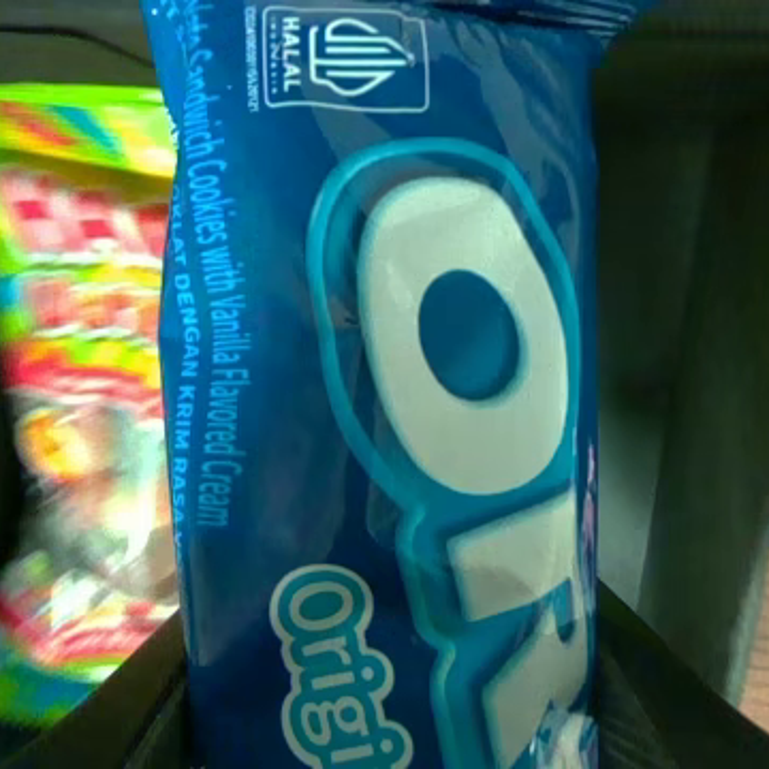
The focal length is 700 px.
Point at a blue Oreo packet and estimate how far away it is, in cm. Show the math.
Pixel: (379, 287)
Edges: (165, 384), (594, 384)
Size in pixels = 594 - 165 = 429 px
True size ≈ 4.2 cm
Depth = focal length * true size / size in pixels = 700 * 4.2 / 429 = 6.9 cm
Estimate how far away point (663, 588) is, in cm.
17.6
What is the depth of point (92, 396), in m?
0.189
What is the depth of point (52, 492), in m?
0.197
